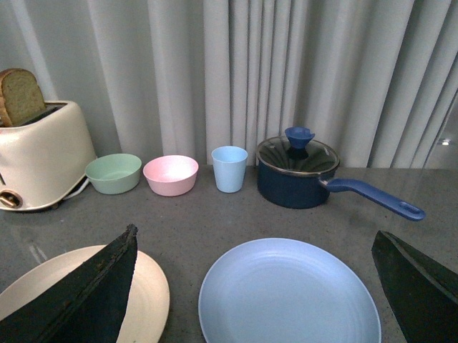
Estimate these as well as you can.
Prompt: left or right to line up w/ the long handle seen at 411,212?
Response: For alignment with the long handle seen at 411,212, the direction of travel is right.

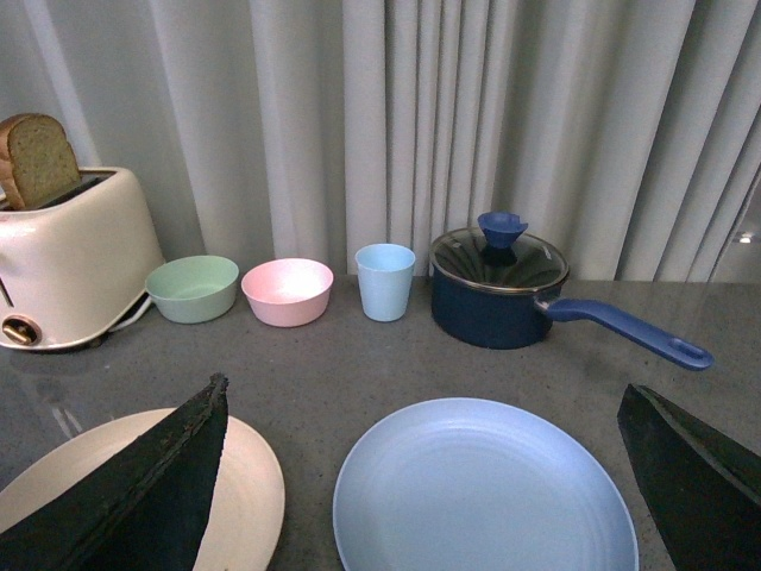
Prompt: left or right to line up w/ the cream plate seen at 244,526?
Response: For alignment with the cream plate seen at 244,526, the direction of travel is left.

